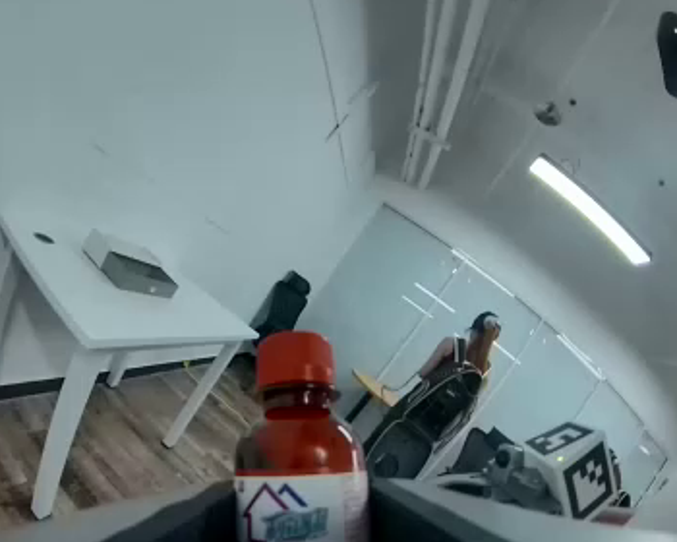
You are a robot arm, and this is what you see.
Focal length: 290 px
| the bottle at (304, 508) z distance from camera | 6.2 cm. |
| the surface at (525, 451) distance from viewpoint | 19.3 cm. |
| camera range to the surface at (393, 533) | 6.1 cm. |
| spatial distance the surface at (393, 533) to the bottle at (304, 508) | 2.7 cm. |
